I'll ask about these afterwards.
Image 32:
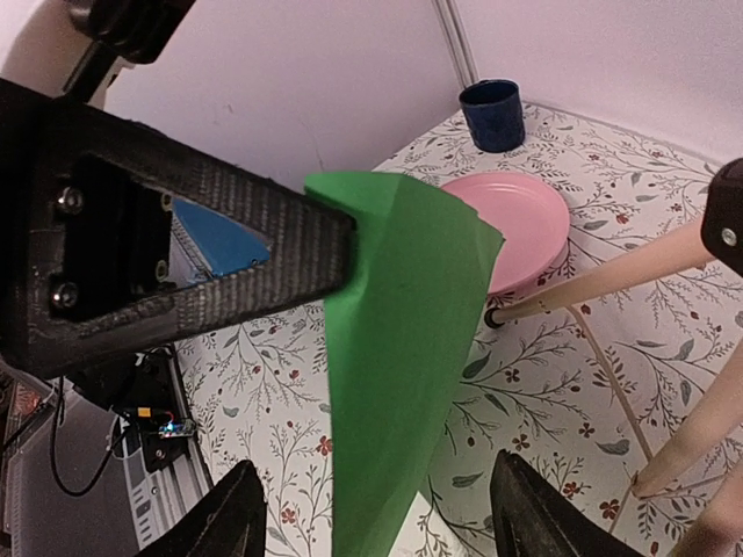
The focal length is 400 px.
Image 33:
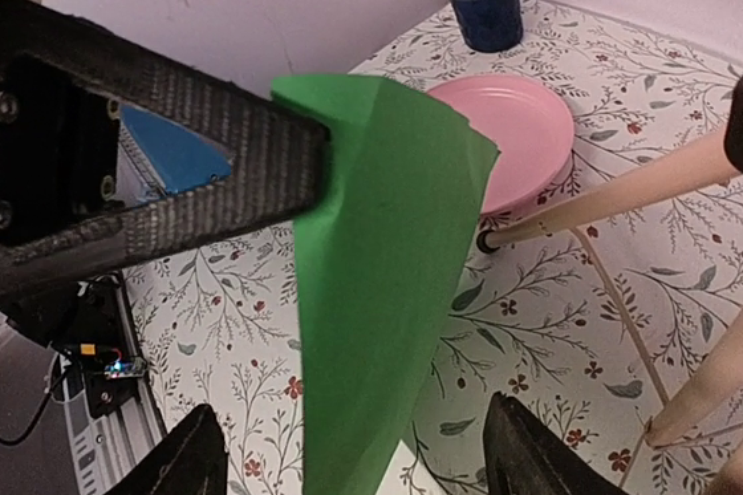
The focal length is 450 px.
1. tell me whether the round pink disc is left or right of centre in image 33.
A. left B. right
B.
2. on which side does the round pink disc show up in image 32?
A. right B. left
A.
